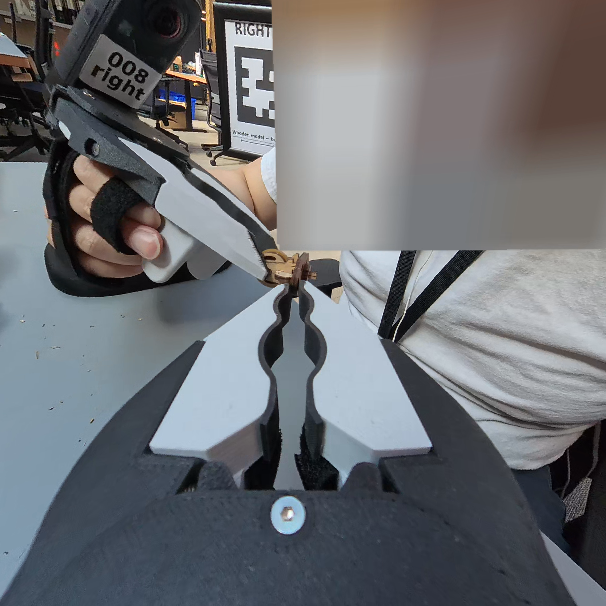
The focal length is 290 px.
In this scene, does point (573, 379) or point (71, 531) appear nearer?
point (71, 531)

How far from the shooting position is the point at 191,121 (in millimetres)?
4187

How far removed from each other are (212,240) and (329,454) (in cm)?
11.4

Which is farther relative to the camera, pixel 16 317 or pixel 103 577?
pixel 16 317

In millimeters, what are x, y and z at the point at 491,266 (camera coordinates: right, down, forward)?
(157, -30, 249)

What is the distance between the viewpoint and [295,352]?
26.7 centimetres

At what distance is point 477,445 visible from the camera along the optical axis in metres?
0.065

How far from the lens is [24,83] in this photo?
2109 millimetres

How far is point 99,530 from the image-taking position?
0.050 m

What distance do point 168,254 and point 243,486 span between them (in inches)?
5.53

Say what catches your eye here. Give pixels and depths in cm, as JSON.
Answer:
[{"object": "grey tabletop", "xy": [61, 358], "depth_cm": 21.6}]

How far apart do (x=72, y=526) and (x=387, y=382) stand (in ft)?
0.239

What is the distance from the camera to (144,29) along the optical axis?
16.9 centimetres

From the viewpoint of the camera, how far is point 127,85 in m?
0.190

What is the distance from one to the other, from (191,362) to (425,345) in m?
0.292

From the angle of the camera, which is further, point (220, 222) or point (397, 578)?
point (220, 222)

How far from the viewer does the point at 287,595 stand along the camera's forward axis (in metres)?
0.040

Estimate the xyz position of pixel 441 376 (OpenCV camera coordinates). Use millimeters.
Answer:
(149, 81, 317)
